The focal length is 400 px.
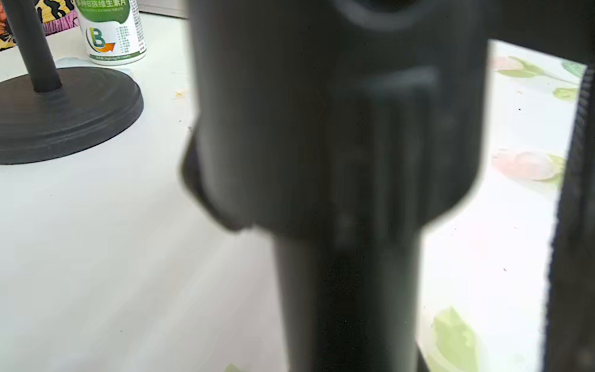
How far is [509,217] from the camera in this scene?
22.2 centimetres

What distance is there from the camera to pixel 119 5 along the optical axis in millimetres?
380

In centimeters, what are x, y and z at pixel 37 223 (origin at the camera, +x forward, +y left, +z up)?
(24.5, 13.6, -1.6)

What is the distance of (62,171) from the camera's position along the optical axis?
281mm

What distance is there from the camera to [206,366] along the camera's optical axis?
0.175 meters

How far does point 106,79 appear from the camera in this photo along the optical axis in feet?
1.127

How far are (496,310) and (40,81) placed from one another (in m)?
0.333

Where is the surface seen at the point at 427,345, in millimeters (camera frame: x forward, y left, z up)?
(170, -55, -62)

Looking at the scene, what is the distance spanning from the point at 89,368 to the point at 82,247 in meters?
0.068

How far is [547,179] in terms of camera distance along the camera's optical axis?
0.245 meters

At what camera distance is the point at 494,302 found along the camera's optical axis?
18.2 centimetres

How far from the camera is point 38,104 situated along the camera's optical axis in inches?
12.23

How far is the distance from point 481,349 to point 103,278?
17.4 centimetres

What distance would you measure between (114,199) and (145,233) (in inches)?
1.51

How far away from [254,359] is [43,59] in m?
0.260

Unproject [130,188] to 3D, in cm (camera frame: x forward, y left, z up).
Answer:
(26.4, 9.8, 0.1)

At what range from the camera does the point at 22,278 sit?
0.217m
